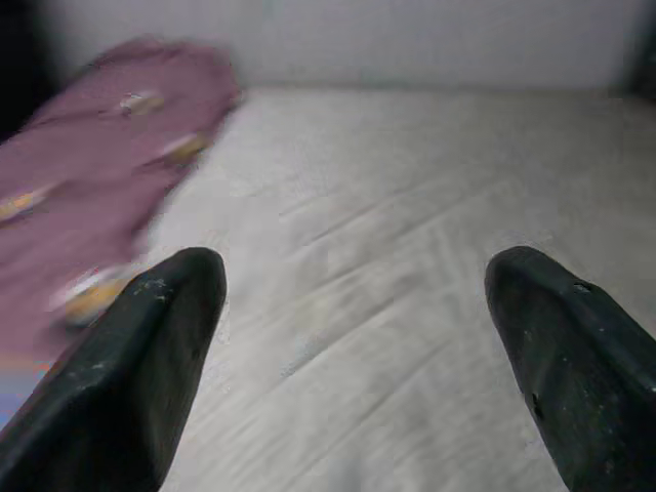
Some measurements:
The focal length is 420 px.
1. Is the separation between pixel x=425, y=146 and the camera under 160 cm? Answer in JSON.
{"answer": true}
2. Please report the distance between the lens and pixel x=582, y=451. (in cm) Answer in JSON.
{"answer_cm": 6.8}
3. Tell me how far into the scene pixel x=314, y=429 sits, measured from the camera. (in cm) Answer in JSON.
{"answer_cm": 41.1}
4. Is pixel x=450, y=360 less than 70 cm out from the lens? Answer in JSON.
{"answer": true}
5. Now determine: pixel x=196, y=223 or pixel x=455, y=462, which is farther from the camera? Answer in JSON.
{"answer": "pixel x=196, y=223"}
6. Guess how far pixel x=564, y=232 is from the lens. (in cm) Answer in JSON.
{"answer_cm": 73.4}
